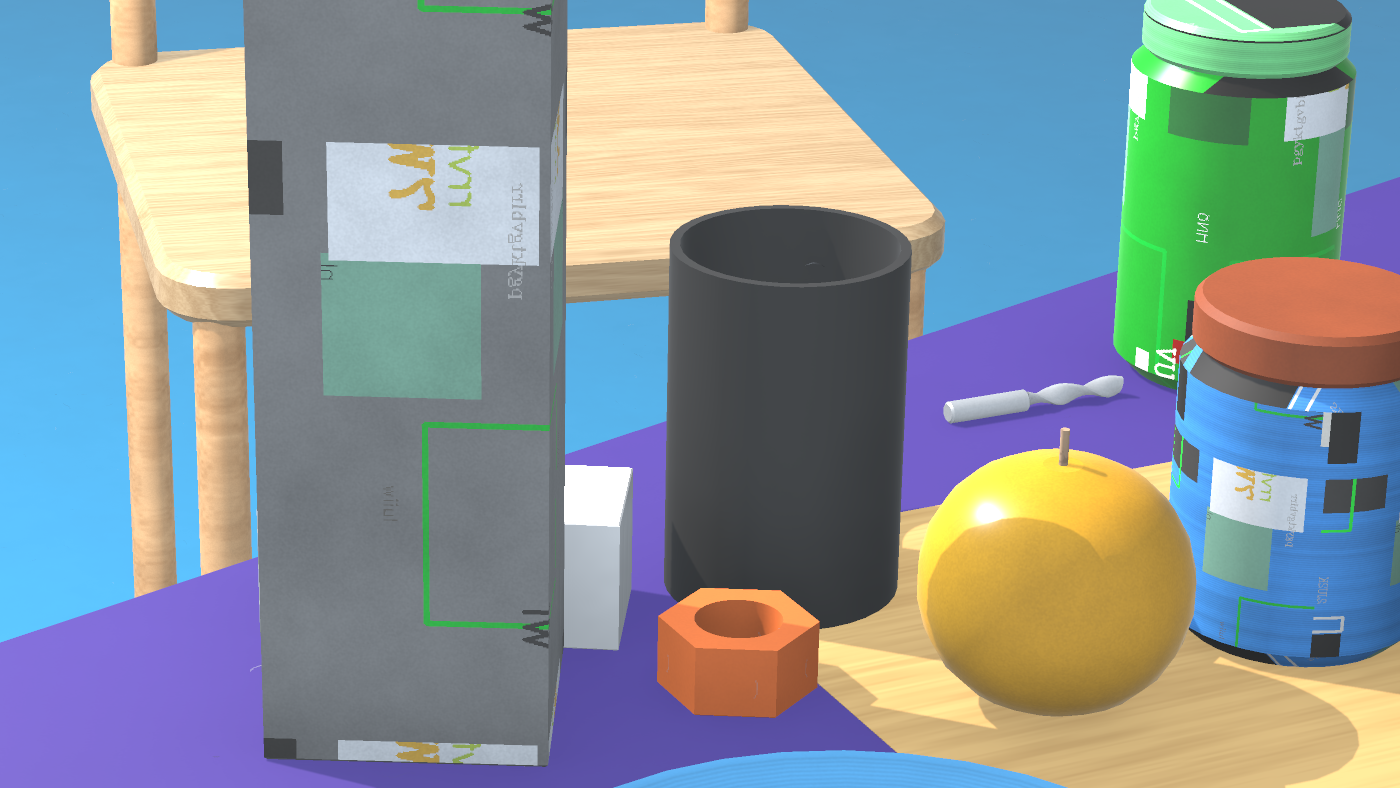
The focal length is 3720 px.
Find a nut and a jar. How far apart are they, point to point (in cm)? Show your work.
Nut: pixel (738, 652), depth ≈ 100.4 cm
Jar: pixel (1292, 460), depth ≈ 101.7 cm
Gap across the image ≈ 16.0 cm
Depth gap = 101.7 − 100.4 = 1.3 cm
Total distance = √(gap across the image² + depth gap²) = √(16.0² + 1.3²) = 16.1 cm
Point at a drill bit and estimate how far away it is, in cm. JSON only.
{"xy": [1027, 399], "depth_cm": 121.5}
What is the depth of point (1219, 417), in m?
1.026
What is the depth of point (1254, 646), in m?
1.041
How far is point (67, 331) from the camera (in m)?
3.142
